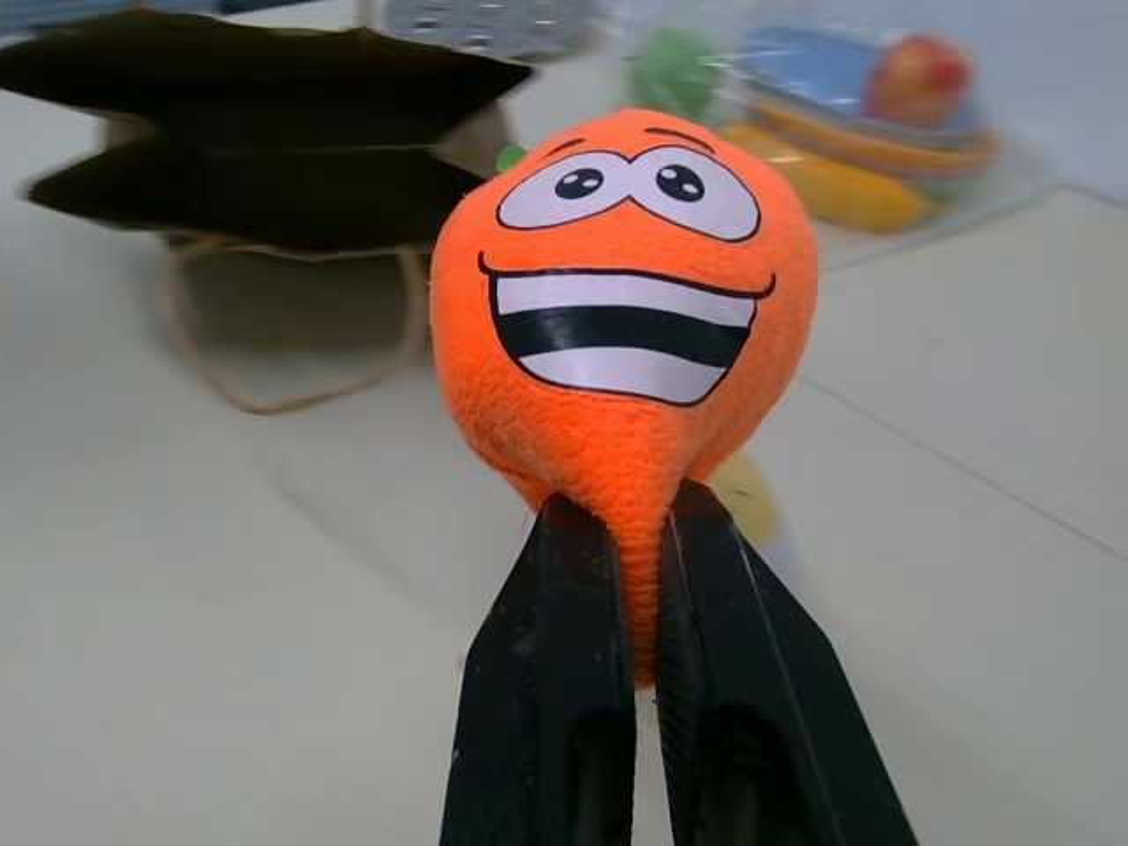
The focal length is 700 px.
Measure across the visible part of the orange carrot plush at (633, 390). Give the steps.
Physical size: about 5.2 cm
Edge pixels: (432, 297), (744, 441)
Size in pixels = sqrt((744 - 432)^2 + (441 - 297)^2) = 344 px
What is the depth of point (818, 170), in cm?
45.6
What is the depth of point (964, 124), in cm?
49.6
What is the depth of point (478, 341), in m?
0.097
